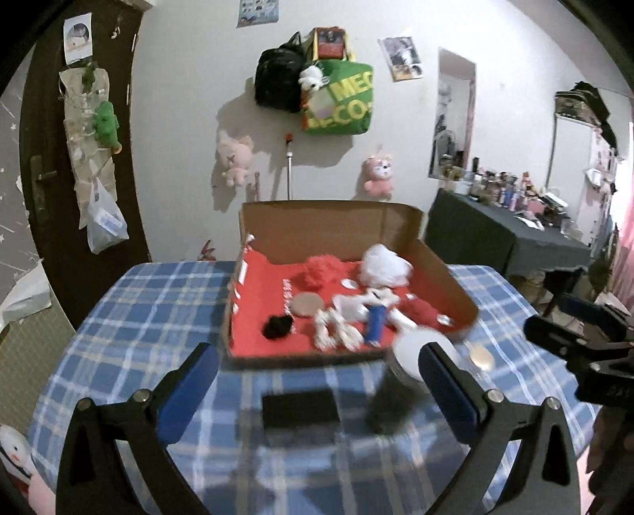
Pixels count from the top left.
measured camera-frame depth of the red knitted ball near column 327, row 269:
42.4 cm.
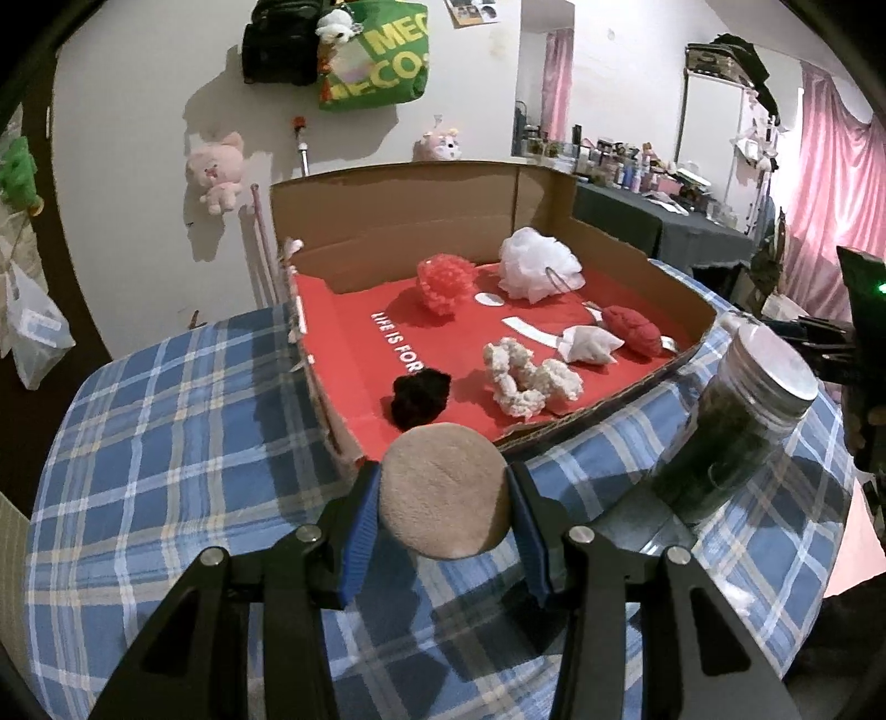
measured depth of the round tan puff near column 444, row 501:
10.5 cm.
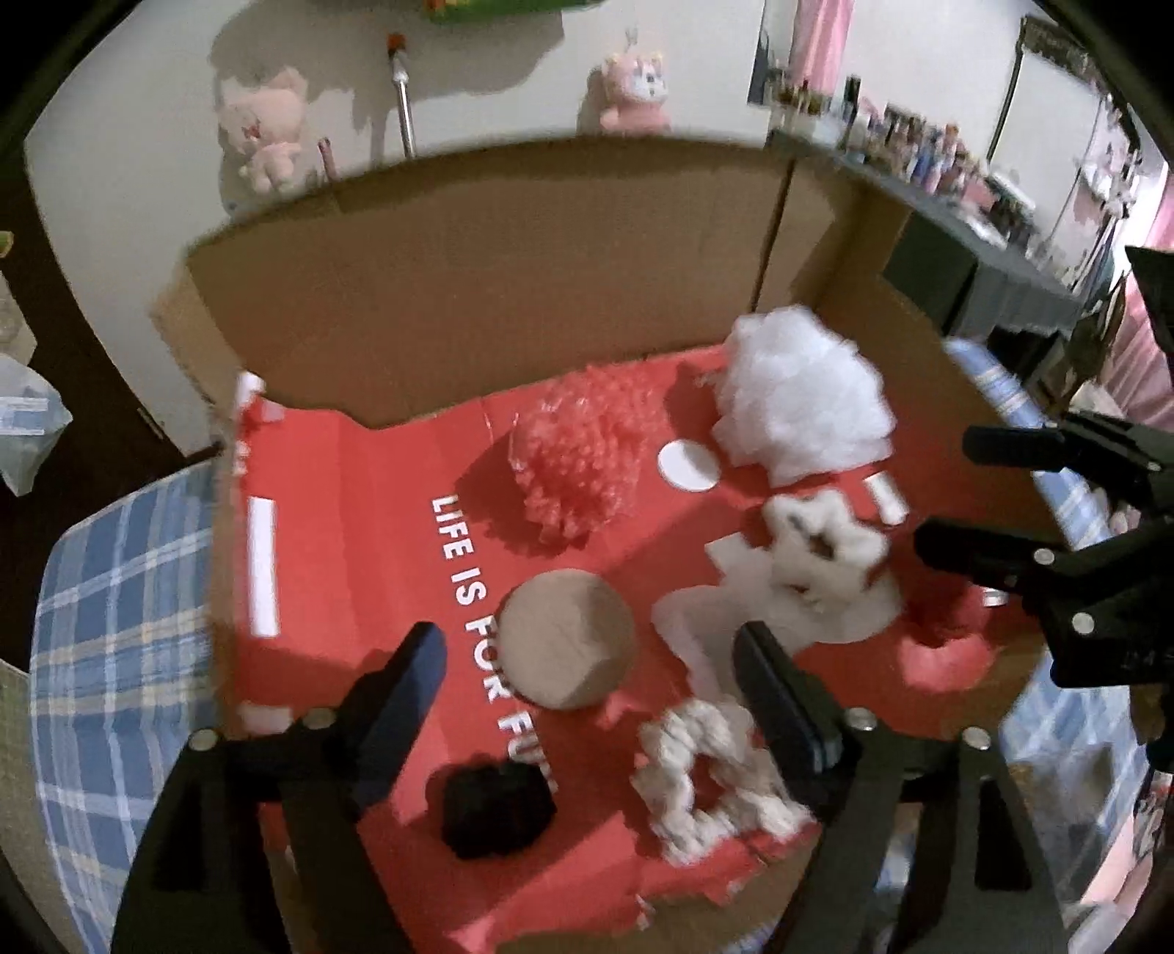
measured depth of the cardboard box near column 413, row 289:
16.8 cm.
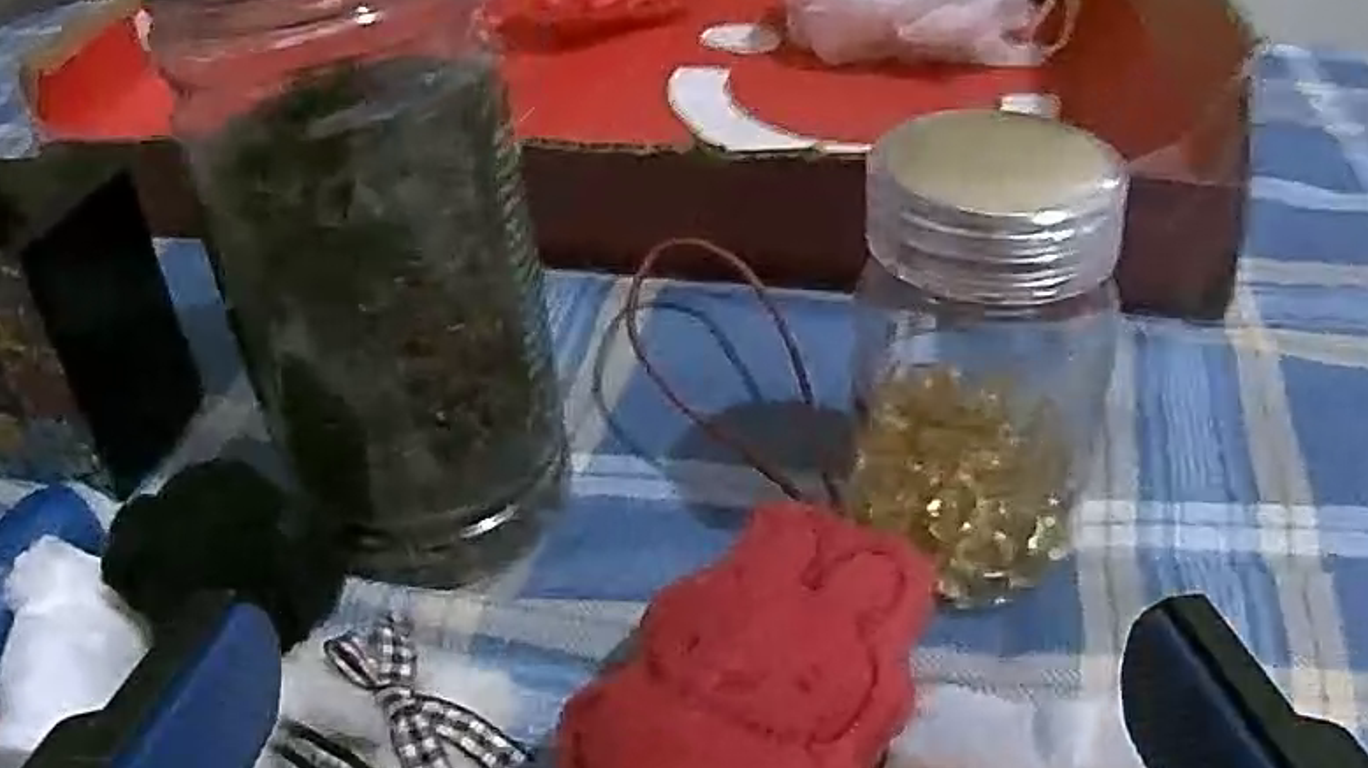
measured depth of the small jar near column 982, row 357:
16.0 cm.
